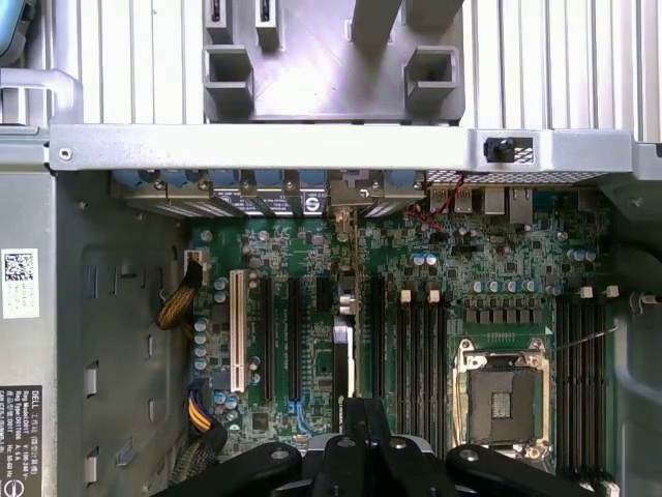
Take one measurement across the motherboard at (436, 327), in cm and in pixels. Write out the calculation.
Actual size: about 30.2 cm
Endpoints: (194, 320), (594, 333)
Apparent size = sqrt((594 - 194)^2 + (333 - 320)^2) = 400 px
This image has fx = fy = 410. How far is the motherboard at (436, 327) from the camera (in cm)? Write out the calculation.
Depth = focal length * actual size / apparent size = 410 * 30.2 / 400 = 31.0 cm
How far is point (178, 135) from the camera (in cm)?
14.8
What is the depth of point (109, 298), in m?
0.193
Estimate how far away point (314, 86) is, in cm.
32.0
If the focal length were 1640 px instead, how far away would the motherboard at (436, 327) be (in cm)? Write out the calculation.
Depth = focal length * actual size / apparent size = 1640 * 30.2 / 400 = 123.8 cm
